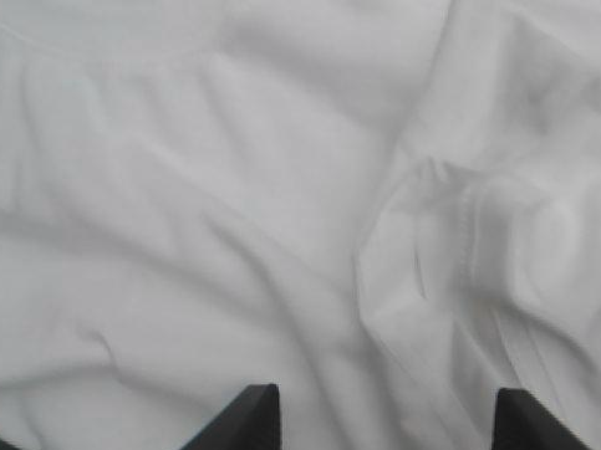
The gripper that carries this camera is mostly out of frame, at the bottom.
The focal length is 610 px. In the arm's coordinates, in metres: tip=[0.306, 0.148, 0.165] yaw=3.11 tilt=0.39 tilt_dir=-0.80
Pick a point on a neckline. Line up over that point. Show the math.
Neckline: pixel (83, 30)
Spot straight below the gripper: (448, 354)
Offset right in the picture ≈ -0.134 m
Offset up in the picture ≈ 0.106 m
Picture right, in the arm's axes = (cos(yaw), sin(yaw)) = (cos(3.11), sin(3.11)) = (-1.000, 0.032)
Picture up, in the arm's axes = (-sin(yaw), cos(yaw)) = (-0.032, -1.000)
Move = offset right × picture right + offset up × picture up = -0.134 × (-1.000, 0.032) + 0.106 × (-0.032, -1.000) = (0.131, -0.110) m
Goal = tip + move = (0.306, 0.148) + (0.131, -0.110) = (0.437, 0.038) m
Distance to move = √(0.131² + (-0.110)²) = 0.171 m
Lined up before the move (within 0.02 m)? 0.171 ≥ 0.02, so no
